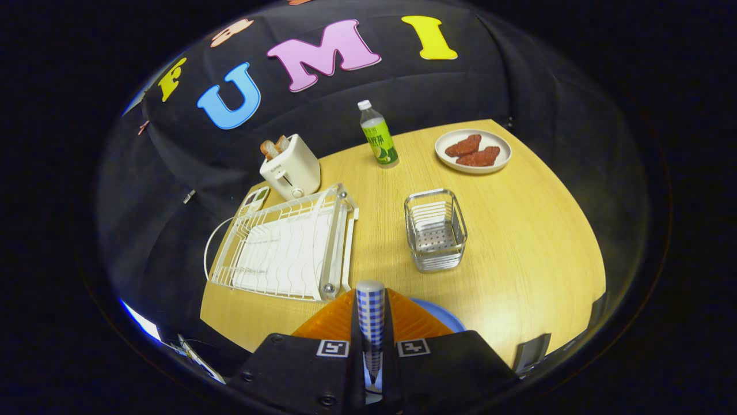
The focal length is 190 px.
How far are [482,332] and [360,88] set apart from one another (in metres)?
0.80

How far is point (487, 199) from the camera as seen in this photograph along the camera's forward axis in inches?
12.52

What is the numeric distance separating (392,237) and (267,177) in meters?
0.38

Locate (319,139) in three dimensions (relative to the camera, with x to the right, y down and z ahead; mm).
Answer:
(-215, -345, 679)

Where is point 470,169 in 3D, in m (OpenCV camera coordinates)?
(0.208, -0.112, 0.359)

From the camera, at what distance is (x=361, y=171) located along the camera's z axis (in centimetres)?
51.9

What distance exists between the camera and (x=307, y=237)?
0.41 m

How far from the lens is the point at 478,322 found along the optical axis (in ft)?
0.63

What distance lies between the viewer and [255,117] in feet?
1.79

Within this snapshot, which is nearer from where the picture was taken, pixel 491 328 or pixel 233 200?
pixel 491 328

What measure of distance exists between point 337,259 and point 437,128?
561 millimetres

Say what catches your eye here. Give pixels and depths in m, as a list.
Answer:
- blue plate (444, 314): 0.201 m
- bench (517, 242): 0.242 m
- checked spoon (370, 314): 0.087 m

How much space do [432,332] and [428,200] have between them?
1.059 ft

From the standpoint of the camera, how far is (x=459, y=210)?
0.733 feet

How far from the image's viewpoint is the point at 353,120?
62.5cm

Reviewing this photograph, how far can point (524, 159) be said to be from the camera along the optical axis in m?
0.34

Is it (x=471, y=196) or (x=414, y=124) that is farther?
(x=414, y=124)

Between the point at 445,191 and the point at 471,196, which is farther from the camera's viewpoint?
the point at 471,196
